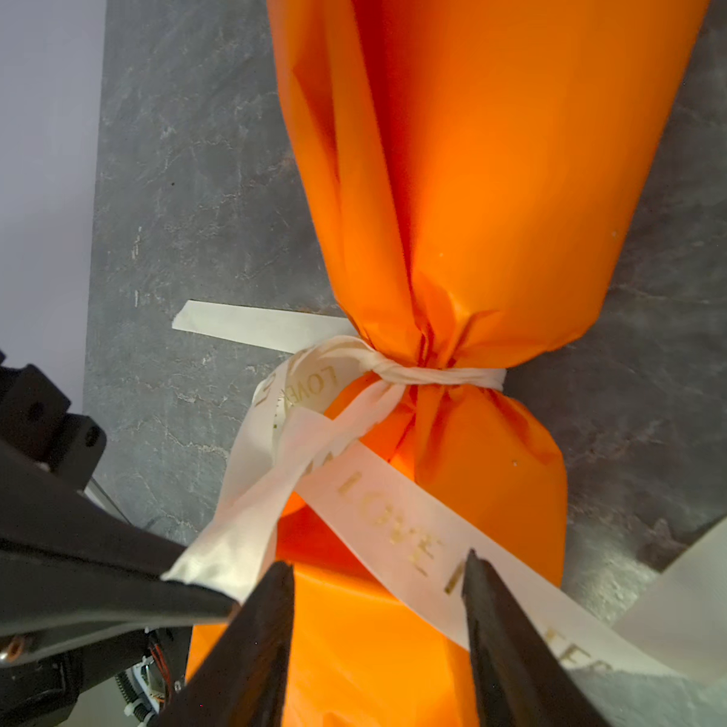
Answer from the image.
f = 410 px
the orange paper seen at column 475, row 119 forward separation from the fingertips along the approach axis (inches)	2.3
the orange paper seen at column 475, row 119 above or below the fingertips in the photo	above
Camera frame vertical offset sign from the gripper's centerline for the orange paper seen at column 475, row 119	up
